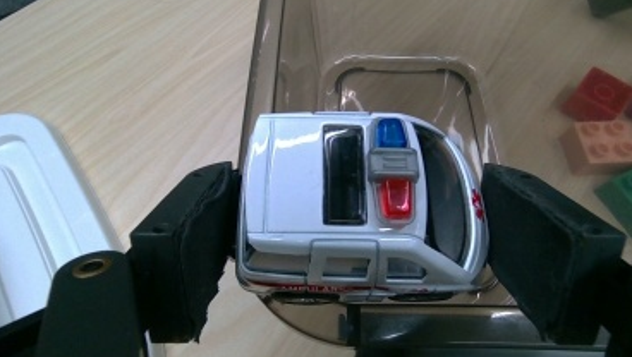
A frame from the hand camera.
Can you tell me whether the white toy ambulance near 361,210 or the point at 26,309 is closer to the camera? The white toy ambulance near 361,210.
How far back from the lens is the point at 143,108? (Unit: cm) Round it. 29 centimeters.
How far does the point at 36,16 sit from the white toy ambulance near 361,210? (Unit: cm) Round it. 41 centimeters.
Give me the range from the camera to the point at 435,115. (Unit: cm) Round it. 28 centimeters.
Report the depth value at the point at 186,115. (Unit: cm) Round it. 29 centimeters.
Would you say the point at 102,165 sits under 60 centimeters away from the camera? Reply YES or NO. YES.
